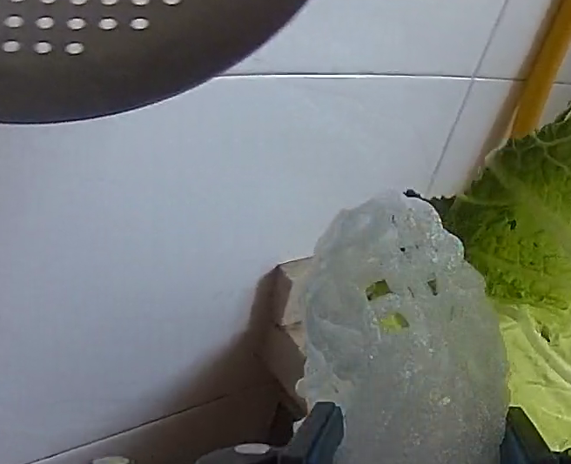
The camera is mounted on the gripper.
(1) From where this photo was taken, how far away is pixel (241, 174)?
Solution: About 34.9 cm
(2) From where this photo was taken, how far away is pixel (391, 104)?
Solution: About 38.4 cm
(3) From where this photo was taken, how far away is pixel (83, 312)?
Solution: About 34.0 cm
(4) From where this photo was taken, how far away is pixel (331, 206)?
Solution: About 40.9 cm
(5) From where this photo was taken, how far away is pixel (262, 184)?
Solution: About 36.2 cm
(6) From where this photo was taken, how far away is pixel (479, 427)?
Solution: About 12.0 cm
